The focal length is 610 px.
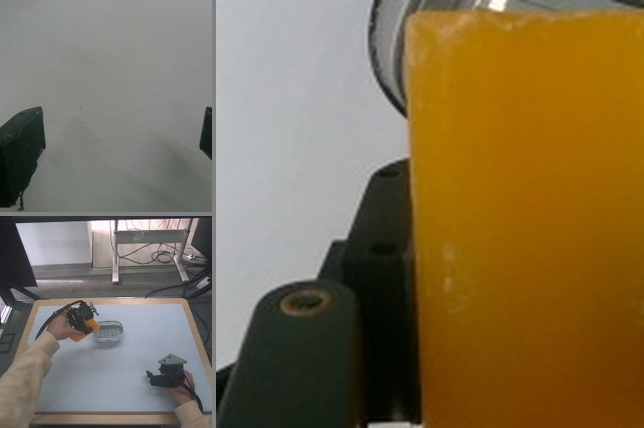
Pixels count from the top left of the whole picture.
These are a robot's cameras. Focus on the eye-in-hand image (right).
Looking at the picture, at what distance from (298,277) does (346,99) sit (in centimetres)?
7.4

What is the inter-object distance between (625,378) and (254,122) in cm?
21.9

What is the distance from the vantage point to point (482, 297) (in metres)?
0.075

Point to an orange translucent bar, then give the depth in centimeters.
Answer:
[552, 268], 7.4 centimeters

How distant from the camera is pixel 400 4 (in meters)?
0.181

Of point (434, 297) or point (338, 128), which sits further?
point (338, 128)

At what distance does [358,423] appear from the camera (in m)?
0.062

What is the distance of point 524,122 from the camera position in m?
0.070

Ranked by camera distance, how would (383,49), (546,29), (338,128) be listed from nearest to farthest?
(546,29) → (383,49) → (338,128)

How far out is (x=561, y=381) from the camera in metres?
0.077

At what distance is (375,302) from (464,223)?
0.020 metres

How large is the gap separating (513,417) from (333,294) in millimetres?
28

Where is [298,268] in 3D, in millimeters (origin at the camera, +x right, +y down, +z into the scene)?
(-53, 22, 253)

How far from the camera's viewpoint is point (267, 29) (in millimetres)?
264

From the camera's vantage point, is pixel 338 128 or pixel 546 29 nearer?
pixel 546 29

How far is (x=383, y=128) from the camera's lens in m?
0.246

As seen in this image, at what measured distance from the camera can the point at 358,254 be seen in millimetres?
85

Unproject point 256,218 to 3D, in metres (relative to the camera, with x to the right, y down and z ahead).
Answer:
(-0.071, 0.002, 0.260)
